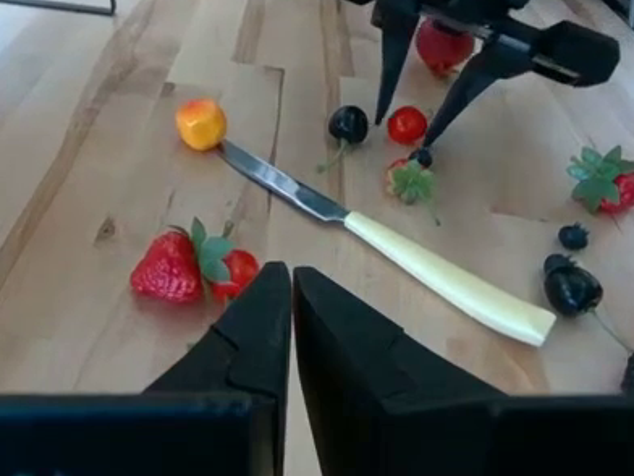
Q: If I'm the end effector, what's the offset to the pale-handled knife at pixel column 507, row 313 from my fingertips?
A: 4.4 inches right, 3.1 inches down, 4.4 inches forward
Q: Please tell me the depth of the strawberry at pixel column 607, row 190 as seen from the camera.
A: 12.2 inches
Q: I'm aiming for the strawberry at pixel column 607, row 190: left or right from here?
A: right
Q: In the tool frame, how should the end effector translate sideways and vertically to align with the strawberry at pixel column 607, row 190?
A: 8.1 inches right, 1.9 inches down
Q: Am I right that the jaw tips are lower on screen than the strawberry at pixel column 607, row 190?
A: yes
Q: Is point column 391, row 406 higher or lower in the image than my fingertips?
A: lower
